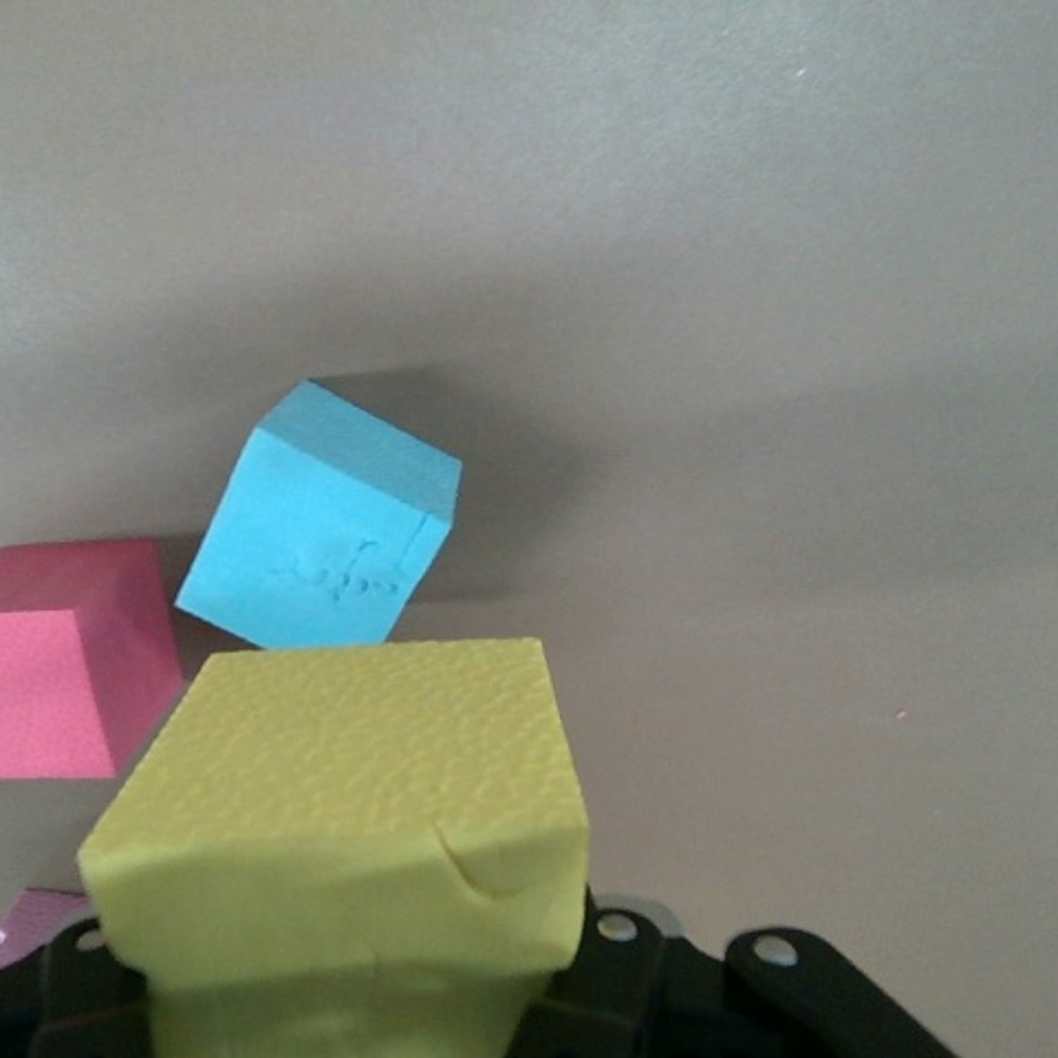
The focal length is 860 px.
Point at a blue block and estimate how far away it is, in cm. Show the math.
Location: (318, 519)
Opposite edges: (227, 485), (420, 582)
Size in pixels = sqrt((420 - 227)**2 + (582 - 485)**2) = 216 px
Physical size ~ 5.9 cm
Depth = focal length * physical size / size in pixels = 860 * 5.9 / 216 = 23.5 cm
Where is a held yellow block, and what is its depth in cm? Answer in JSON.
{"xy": [355, 838], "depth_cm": 9.8}
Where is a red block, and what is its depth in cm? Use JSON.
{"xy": [36, 657], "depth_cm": 25.5}
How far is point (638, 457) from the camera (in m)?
0.277
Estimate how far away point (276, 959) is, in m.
0.103
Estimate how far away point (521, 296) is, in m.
0.260
